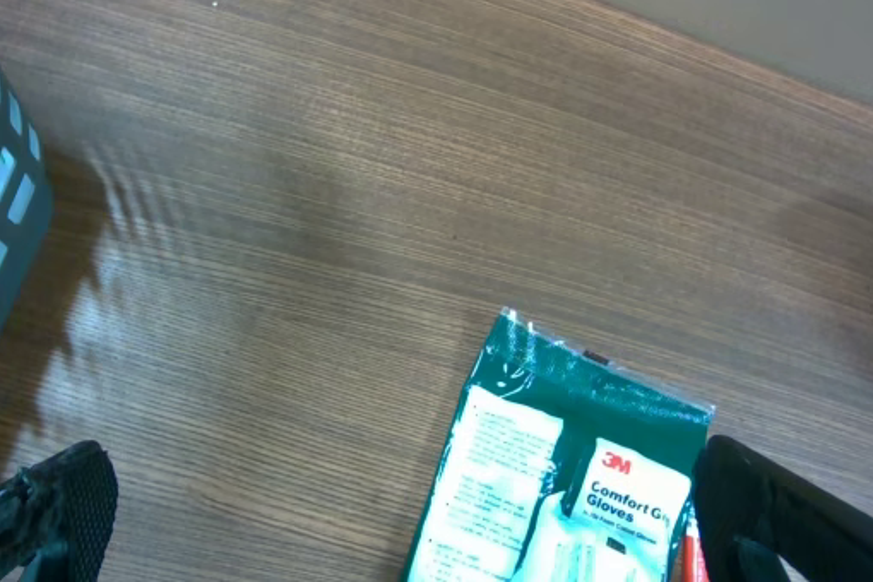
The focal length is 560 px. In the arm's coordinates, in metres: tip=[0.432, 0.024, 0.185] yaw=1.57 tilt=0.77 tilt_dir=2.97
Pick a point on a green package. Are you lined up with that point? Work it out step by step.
Green package: at (558, 502)
Spot straight below the gripper: (338, 455)
Gap right in the image ~ 0.112 m
Gap up in the image ~ -0.022 m
Image right, in the arm's axes = (cos(yaw), sin(yaw)) = (cos(1.57), sin(1.57)) = (0.001, 1.000)
Image up, in the arm's axes = (-sin(yaw), cos(yaw)) = (-1.000, 0.001)
Move = gap right * image right + gap up * image up = 0.112 * (0.001, 1.000) + (-0.022) * (-1.000, 0.001) = (0.022, 0.112) m
Goal = tip + move = (0.432, 0.024) + (0.022, 0.112) = (0.454, 0.136) m
Distance to move = sqrt(0.022**2 + 0.112**2) = 0.114 m
Lined up (within 0.02 m)? 0.114 >= 0.02, so no
